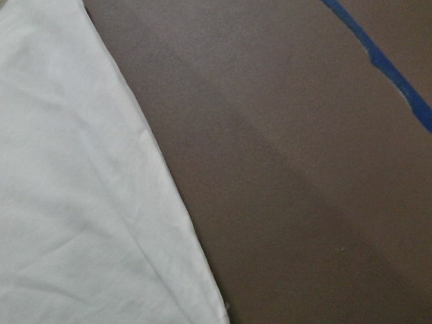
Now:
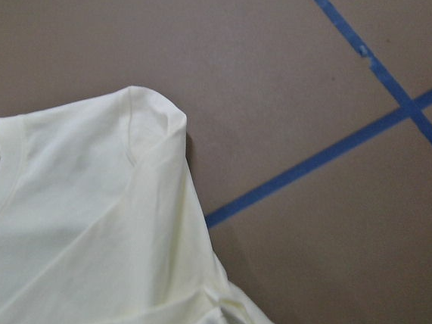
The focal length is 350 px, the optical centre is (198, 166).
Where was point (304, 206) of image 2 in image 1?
out of view
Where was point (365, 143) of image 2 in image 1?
out of view
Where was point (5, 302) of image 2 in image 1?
out of view
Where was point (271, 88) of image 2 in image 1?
out of view
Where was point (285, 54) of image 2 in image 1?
out of view
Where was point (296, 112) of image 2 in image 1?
out of view
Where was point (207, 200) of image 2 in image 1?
out of view
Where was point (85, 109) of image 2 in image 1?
out of view
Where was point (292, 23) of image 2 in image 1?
out of view
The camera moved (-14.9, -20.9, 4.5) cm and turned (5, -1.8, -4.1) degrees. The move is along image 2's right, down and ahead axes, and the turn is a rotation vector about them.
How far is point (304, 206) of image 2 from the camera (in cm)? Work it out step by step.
Match in image 1: out of view, so can't triangulate
Depth ≈ 26.1 cm
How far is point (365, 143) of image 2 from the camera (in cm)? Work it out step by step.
Match in image 1: out of view, so can't triangulate
Depth ≈ 26.6 cm
